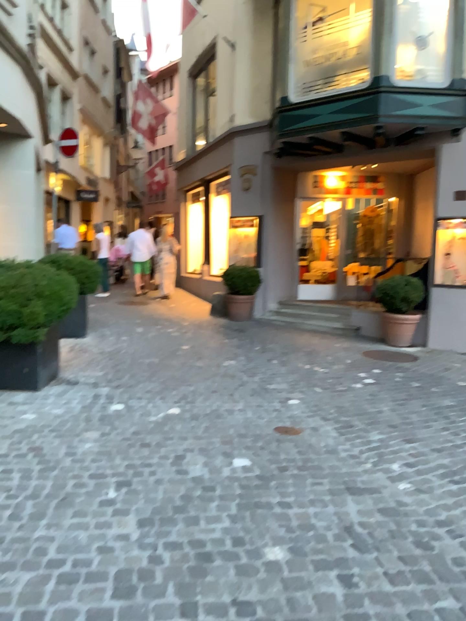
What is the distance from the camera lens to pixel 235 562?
218cm

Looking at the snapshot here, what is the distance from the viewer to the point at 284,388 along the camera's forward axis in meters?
4.97

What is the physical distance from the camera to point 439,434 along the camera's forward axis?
3.89 metres

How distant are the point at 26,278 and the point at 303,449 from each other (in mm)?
2753

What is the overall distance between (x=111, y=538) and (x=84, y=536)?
123mm

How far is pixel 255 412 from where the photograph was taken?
4195mm

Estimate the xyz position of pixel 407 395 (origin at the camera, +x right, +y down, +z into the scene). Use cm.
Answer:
(167, 87, 492)

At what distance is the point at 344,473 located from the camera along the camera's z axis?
3.12 meters

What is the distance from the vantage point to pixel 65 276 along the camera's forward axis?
15.5 ft

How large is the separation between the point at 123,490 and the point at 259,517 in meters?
0.75

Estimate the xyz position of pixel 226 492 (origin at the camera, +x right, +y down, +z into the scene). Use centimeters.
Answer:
(-3, 102, 280)

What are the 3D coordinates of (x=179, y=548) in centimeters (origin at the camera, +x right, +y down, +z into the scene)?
(-23, 107, 226)

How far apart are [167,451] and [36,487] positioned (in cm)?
84

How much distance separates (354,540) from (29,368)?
326 centimetres

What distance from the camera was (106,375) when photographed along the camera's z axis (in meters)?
4.97

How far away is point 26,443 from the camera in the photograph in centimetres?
330

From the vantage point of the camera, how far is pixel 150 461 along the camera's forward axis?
10.3 ft

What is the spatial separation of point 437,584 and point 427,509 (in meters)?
0.64
